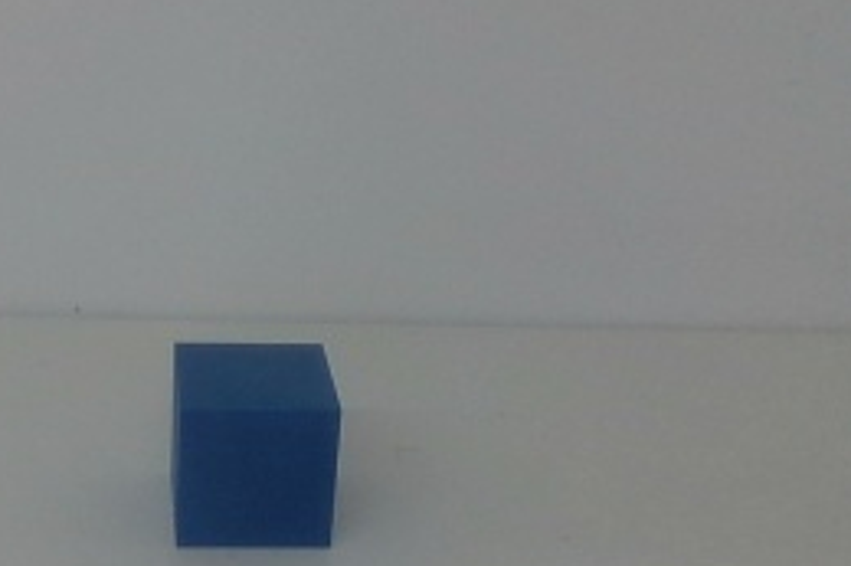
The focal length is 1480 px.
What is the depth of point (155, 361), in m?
0.618
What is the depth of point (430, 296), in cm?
64.9
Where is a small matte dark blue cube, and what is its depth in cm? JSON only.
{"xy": [256, 400], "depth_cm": 47.2}
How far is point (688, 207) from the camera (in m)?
0.632
